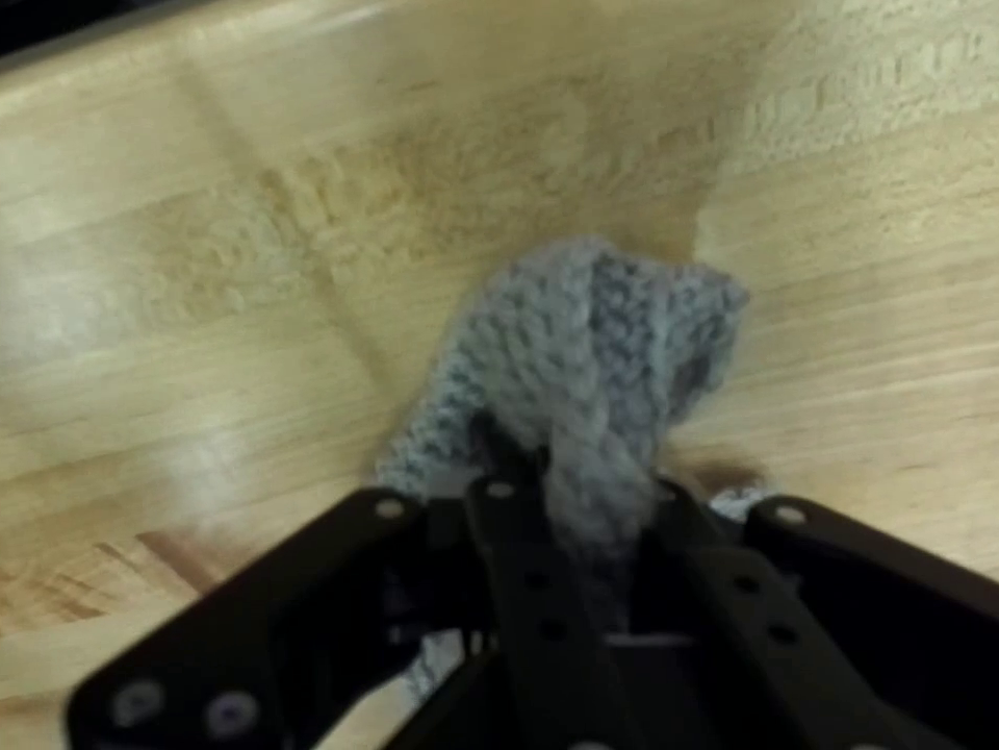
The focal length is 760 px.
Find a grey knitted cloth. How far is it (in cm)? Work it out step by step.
Pixel: (547, 334)
Edge pixels: (439, 355), (658, 448)
Span in the image = √((658 - 439)² + (448 - 355)²) = 238 px
Actual span ≈ 4.5 cm
Depth = focal length · actual span / span in the image = 760 · 4.5 / 238 = 14.4 cm
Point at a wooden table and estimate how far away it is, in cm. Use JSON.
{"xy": [78, 364], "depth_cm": 16.2}
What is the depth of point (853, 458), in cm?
17.9
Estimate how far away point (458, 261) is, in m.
0.148
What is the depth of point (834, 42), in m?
0.125
